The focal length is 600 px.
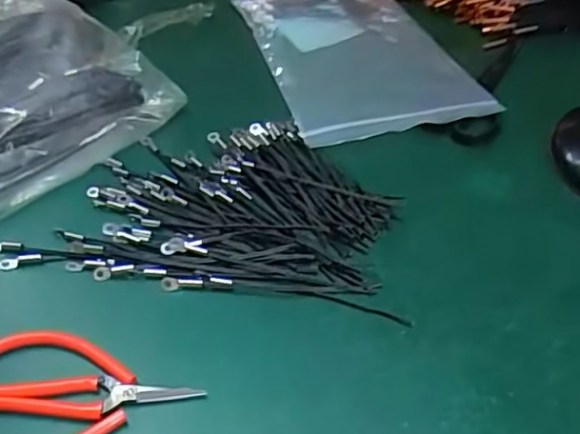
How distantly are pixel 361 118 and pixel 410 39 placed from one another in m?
0.154

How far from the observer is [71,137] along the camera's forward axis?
1.352 feet

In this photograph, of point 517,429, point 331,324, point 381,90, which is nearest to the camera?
point 517,429

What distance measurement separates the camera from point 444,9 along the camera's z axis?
1.894 feet

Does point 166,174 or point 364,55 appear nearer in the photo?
point 166,174

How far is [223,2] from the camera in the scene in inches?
22.84

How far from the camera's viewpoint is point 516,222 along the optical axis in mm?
390

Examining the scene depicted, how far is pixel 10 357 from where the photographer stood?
12.17 inches

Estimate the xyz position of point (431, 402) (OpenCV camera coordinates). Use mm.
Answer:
(71, 92, 290)

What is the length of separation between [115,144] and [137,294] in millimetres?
136

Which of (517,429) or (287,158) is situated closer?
(517,429)

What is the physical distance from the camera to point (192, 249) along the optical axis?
354mm

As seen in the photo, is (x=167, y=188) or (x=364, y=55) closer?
(x=167, y=188)

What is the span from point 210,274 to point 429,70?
27.6 cm

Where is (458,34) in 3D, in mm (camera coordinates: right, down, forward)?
(158, -171, 563)

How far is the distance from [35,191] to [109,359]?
148mm

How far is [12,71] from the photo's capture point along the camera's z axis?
411 millimetres

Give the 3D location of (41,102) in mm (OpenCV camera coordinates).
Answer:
(-162, -74, 399)

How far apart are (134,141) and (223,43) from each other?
0.445 feet

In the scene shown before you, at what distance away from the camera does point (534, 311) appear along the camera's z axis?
0.334m

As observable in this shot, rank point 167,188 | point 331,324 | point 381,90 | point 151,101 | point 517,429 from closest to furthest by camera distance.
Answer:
point 517,429
point 331,324
point 167,188
point 151,101
point 381,90

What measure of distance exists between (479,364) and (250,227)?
6.08 inches

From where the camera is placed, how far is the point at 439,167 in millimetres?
422
